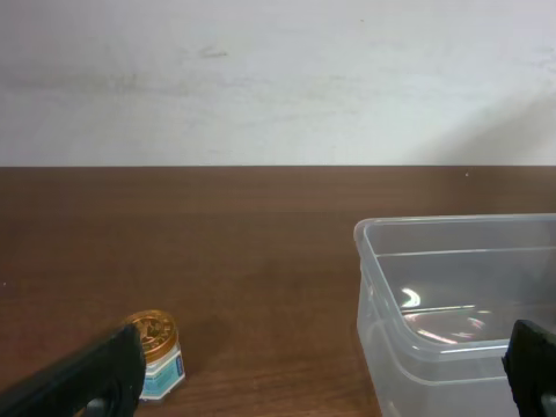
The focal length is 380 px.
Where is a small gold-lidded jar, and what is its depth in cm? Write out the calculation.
Pixel: (154, 322)
Opposite edges: (148, 311), (165, 395)
Size in the image = sqrt((165 - 148)^2 + (395 - 311)^2) = 86 px
Physical size ≈ 6.0 cm
Depth = focal length * physical size / size in the image = 380 * 6.0 / 86 = 26.5 cm
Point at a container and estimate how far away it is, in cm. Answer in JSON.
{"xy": [465, 273], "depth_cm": 33.2}
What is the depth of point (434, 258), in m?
0.317
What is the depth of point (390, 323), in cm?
21.0
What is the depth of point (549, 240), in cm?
33.2
